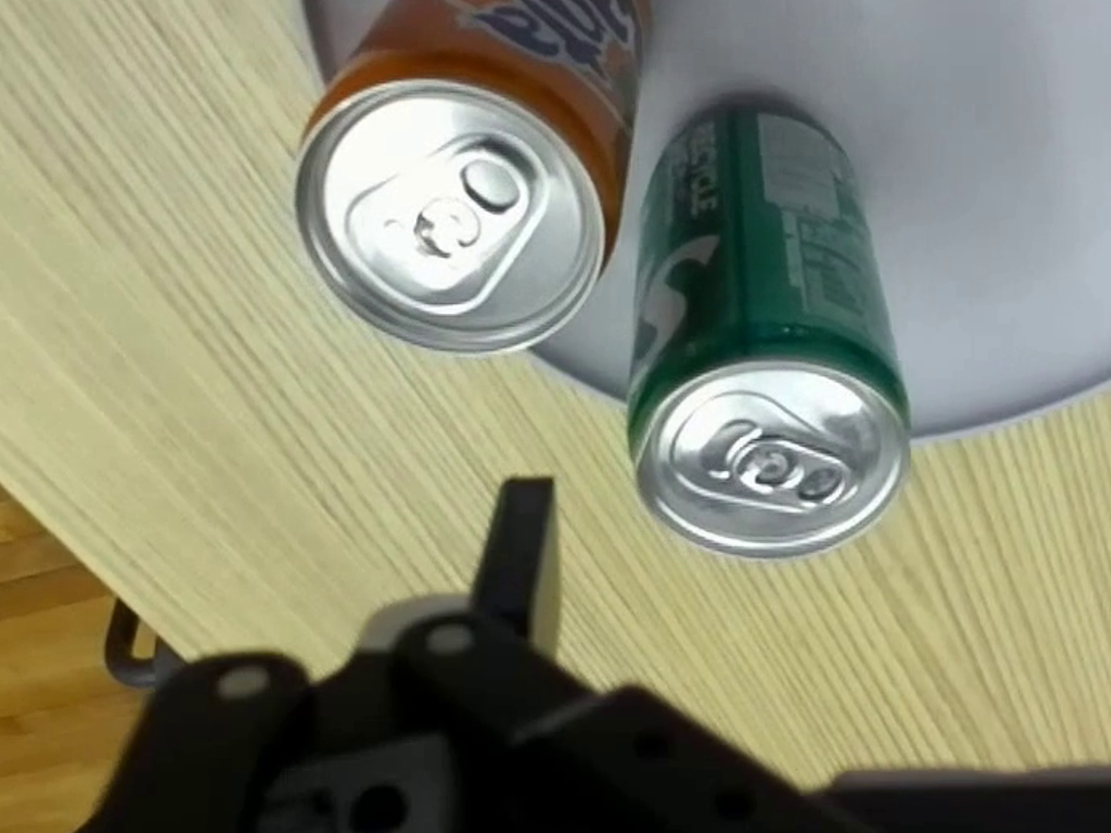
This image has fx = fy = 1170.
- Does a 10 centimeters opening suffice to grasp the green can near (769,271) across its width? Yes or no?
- yes
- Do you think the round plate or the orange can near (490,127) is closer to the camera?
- the orange can
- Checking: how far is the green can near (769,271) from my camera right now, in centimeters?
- 23.1 centimeters
